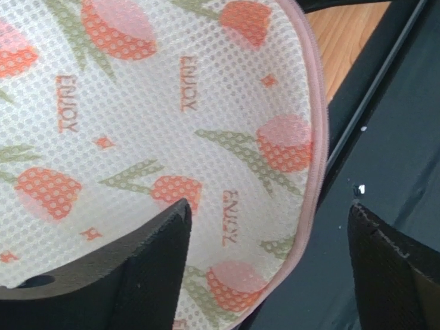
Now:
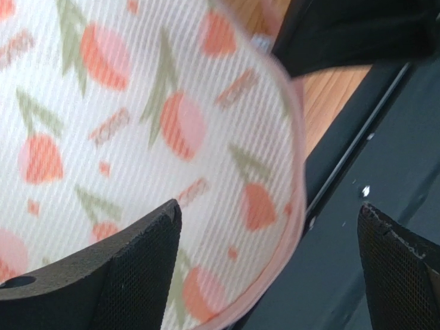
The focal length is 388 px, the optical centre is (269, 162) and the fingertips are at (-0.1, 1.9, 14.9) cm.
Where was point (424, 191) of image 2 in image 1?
[422, 183]
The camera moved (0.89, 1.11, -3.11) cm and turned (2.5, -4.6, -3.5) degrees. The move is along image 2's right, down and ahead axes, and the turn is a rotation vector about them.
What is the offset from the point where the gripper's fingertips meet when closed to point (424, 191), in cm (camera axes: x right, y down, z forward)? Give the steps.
In image 1: (422, 183)
Lens distortion: small
With the camera's turn undone = (422, 183) rotated by (-2.5, 4.6, 3.5) degrees = (458, 212)
Parallax in x = 458 - 424 = 34 px
Pixels from centre = 458 - 269 = 189 px
Depth = (focal length * move right - pixels from centre * move ahead) / parallax = (388 * 0.89 - 189 * (-3.11)) / 34 = (345.32 - (-587.79)) / 34 = 933.11 / 34 = 27.4 cm
Right of the camera = (x - centre x) * depth / focal length = (424 - 269) * 27.4 / 388 = 10.9 cm
Down from the camera = (y - centre y) * depth / focal length = (191 - 162) * 27.4 / 388 = 2.0 cm
From the fingertips = (right, down, depth) - fingertips = (10.9, 2.0, 27.4) - (-0.1, 1.9, 14.9) = (11.0, 0.1, 12.5) cm
Between the fingers? no
